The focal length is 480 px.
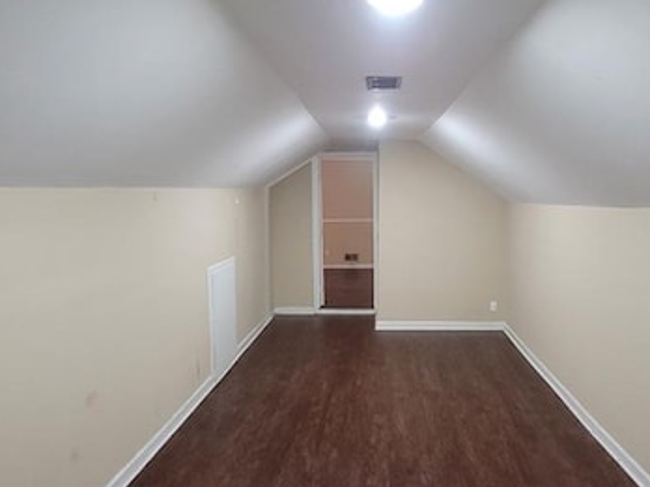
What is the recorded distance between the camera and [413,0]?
1453mm

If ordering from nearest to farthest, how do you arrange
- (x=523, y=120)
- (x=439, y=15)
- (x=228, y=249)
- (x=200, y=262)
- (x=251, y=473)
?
(x=439, y=15)
(x=523, y=120)
(x=251, y=473)
(x=200, y=262)
(x=228, y=249)

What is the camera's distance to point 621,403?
8.63ft

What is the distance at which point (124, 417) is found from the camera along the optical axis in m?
2.78

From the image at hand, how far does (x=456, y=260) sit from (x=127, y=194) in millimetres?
3817

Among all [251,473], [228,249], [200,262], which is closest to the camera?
[251,473]

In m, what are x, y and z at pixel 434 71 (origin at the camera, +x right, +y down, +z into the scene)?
(0.52, -0.80, 2.21)

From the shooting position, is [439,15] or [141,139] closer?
[439,15]

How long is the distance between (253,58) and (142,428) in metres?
2.22

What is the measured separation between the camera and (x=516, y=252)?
495cm

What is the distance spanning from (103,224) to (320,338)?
3.32 metres

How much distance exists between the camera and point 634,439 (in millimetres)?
2478

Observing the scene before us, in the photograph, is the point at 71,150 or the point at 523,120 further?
the point at 523,120

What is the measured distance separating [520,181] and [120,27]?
3.15 metres

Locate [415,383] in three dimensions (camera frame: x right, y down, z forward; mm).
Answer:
(809, 1222, 4074)

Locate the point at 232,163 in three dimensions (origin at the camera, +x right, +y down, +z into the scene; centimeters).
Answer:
(-66, -59, 368)

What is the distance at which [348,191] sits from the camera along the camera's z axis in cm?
922

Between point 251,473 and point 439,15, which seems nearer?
point 439,15

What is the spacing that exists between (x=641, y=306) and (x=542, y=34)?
5.47ft

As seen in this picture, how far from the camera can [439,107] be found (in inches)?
121

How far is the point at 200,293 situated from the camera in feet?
12.9

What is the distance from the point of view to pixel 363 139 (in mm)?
5178

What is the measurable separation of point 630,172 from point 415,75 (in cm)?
110
